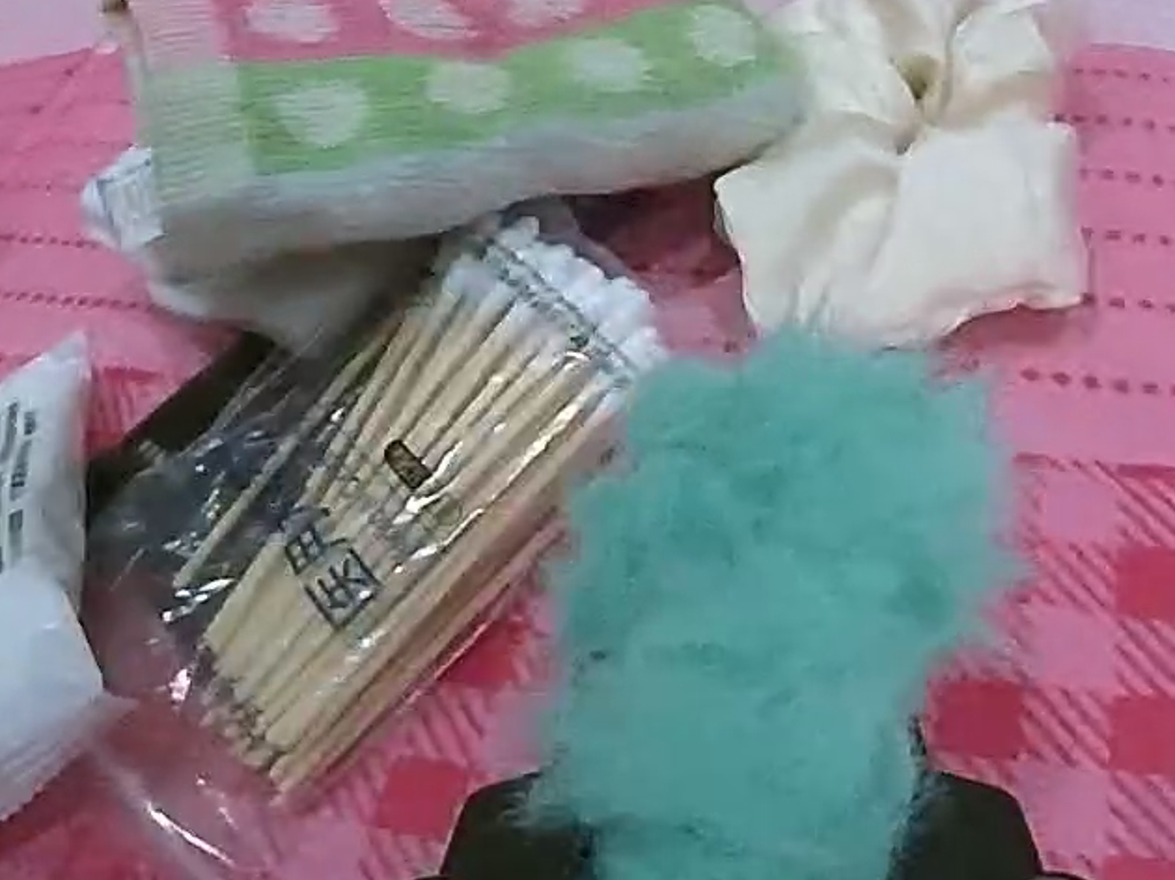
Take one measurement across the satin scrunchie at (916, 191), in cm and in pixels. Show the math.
Actual size ≈ 6.0 cm
Opposite edges: (746, 163), (1077, 142)
Apparent size = sqrt((1077 - 746)^2 + (163 - 142)^2) = 332 px
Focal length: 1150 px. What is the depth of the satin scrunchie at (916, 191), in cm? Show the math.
Depth = focal length * actual size / apparent size = 1150 * 6.0 / 332 = 20.8 cm
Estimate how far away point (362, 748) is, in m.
0.161
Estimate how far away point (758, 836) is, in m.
0.091
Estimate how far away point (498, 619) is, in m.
0.174
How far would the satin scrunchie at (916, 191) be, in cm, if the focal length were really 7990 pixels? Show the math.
Depth = focal length * actual size / apparent size = 7990 * 6.0 / 332 = 144.4 cm
